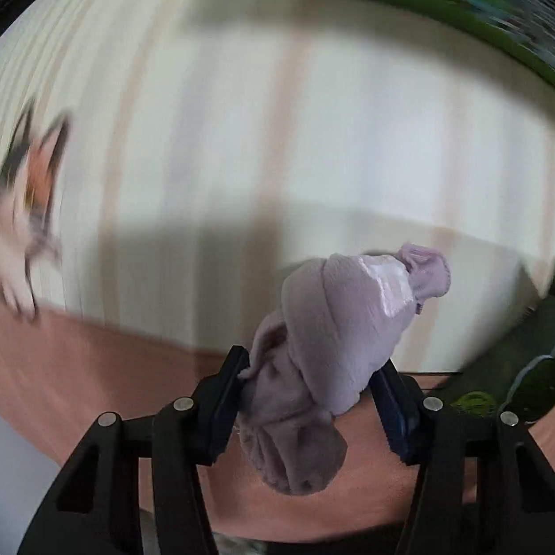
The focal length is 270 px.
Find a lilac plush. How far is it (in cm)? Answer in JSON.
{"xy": [342, 319], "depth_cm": 9.4}
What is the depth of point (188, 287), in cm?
12.2
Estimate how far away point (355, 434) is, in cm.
14.4
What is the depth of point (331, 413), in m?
0.096
